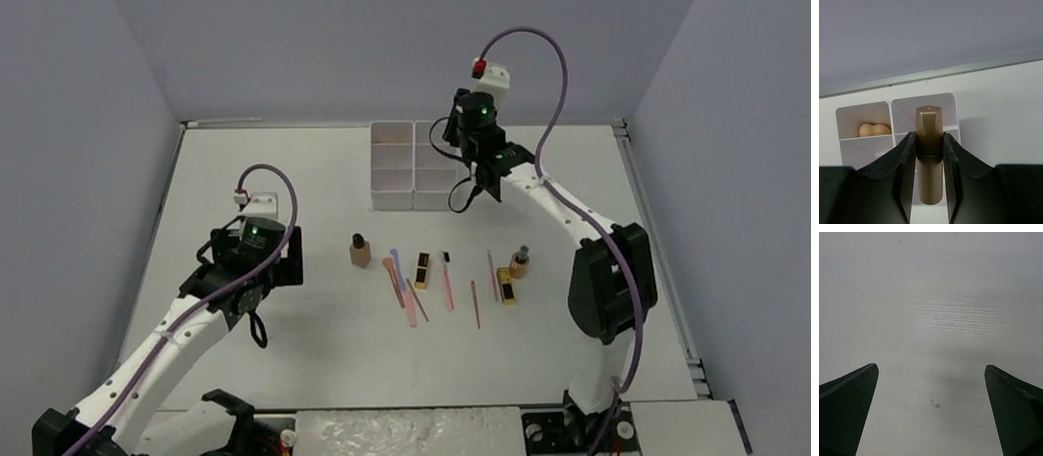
Which is closest to the camera between the spot at pixel [999, 404] and the spot at pixel [878, 313]?
The spot at pixel [999, 404]
Estimate the real-world distance between the white table at [931, 302] and the spot at pixel [845, 284]. Use inches.
5.9 inches
Could you tell me how far apart the spot at pixel [999, 404] and the spot at pixel [924, 350] really are (inches)?
7.3 inches
Is the white table at [931, 302] at less than 20 inches from the camera?
Yes
Is the spot at pixel [1014, 389] less than 7 inches out from the lens?
Yes
What distance separates the spot at pixel [835, 355] from the camera (inches)?
12.5 inches
What's the camera's distance to the spot at pixel [924, 350] (inches)?
11.3 inches
Distance of the spot at pixel [932, 256] from the lens (inches)?
11.2 inches
